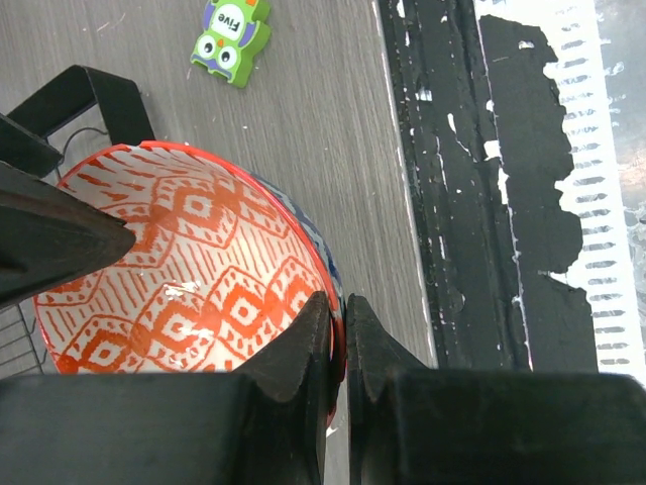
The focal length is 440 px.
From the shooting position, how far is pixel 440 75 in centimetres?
30.7

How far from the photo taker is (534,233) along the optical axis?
11.42 inches

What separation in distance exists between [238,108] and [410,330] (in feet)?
0.77

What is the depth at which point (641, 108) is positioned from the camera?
0.26 meters

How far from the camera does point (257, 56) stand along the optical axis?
14.39 inches

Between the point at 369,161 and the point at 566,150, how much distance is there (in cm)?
13.6

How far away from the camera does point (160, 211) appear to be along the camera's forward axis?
0.17 metres

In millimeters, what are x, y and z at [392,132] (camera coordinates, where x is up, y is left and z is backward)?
(82, -52, -326)

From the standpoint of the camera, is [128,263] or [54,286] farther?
[128,263]

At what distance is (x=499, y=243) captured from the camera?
0.30 metres

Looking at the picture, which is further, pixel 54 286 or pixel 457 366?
pixel 457 366

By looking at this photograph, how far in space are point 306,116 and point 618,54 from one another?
0.22 meters

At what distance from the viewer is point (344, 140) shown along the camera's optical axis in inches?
13.46

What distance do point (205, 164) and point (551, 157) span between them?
0.24m

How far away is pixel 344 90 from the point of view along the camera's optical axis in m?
0.34

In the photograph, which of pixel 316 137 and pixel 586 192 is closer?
pixel 586 192

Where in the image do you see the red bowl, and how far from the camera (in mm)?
(188, 263), 185 mm

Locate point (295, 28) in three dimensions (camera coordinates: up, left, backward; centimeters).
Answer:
(17.0, 2.2, -34.9)
